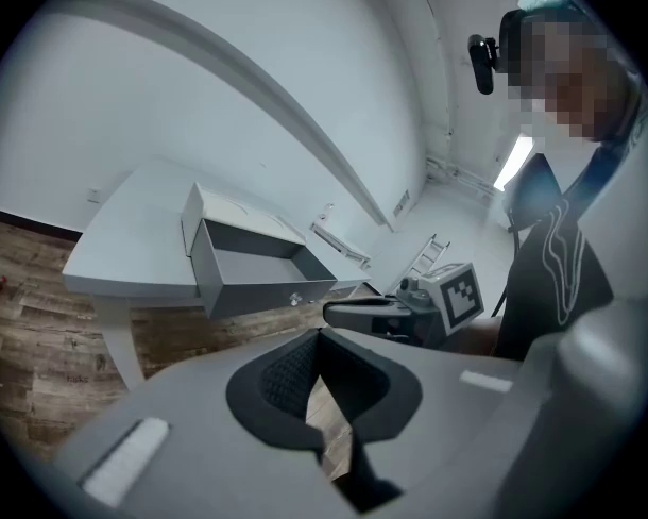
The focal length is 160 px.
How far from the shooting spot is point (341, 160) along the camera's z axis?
4.694 feet

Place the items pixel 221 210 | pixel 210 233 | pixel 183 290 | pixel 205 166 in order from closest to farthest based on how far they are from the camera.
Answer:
pixel 183 290, pixel 210 233, pixel 221 210, pixel 205 166

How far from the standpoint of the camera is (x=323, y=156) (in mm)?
1351

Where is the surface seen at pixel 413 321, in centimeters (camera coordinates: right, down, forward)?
(10.0, 7.0, 16.1)

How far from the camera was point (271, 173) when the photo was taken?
1149 millimetres

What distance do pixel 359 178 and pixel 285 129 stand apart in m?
0.983

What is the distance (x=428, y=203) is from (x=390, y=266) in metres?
1.761

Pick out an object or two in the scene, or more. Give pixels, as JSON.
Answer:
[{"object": "drawer", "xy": [255, 281]}]

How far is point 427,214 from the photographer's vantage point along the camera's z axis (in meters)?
3.273

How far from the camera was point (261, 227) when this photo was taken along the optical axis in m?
0.295

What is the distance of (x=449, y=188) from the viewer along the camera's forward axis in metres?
2.981

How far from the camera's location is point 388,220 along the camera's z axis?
2.960 metres

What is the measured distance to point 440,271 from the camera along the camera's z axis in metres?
0.178

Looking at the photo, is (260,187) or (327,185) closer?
(260,187)

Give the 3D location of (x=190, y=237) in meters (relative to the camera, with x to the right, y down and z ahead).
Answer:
(-0.195, -0.031, 0.193)

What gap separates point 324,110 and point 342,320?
1.410m

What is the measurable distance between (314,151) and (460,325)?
5.065 feet

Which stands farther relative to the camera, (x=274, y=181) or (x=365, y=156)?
(x=365, y=156)
